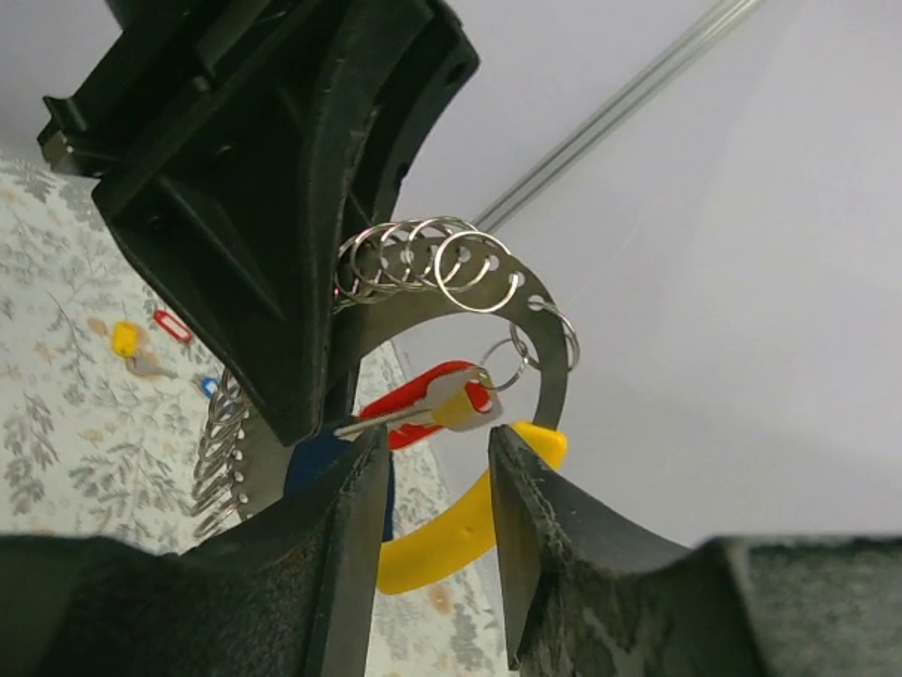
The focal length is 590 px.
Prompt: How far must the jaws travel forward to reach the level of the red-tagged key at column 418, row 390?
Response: The approach depth from the fingertips to the red-tagged key at column 418, row 390 is about 0.7 inches.

